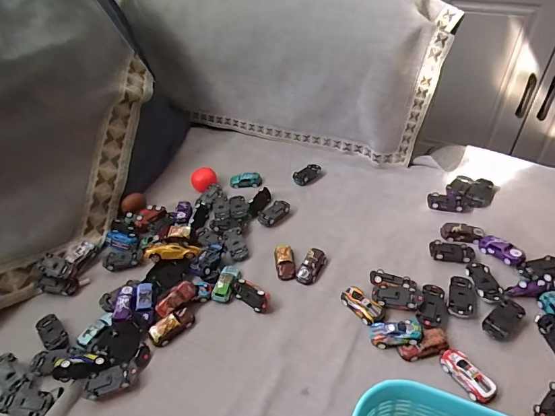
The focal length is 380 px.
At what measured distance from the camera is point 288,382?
45.7 cm

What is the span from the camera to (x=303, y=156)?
0.852 metres

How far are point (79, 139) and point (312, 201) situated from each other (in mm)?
453

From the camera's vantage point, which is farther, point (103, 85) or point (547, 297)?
point (103, 85)

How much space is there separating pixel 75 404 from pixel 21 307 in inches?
8.51

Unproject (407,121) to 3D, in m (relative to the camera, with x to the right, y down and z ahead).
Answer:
(0.257, -0.172, 0.749)

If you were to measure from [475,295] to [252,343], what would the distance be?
1.035 ft

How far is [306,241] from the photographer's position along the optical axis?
0.636 meters

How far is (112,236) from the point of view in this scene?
0.675m

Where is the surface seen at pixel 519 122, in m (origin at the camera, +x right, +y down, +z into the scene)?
(0.748, -0.265, 1.168)

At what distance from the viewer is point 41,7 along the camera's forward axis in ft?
2.185

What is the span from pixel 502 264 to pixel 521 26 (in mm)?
818

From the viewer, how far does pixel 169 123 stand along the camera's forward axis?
2.916ft

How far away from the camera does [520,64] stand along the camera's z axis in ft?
3.562

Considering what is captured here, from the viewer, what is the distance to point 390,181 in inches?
29.51

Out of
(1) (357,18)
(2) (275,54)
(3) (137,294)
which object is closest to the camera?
(3) (137,294)

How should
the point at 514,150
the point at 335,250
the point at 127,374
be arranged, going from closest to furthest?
the point at 127,374 < the point at 335,250 < the point at 514,150

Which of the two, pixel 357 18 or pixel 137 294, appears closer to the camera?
pixel 137 294

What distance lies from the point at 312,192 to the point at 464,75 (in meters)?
0.779

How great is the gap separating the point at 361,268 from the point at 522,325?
220mm

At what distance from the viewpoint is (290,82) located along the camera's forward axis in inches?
31.70

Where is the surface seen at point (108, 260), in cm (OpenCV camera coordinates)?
(-28.7, 8.8, 63.9)

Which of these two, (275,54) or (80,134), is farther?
(275,54)
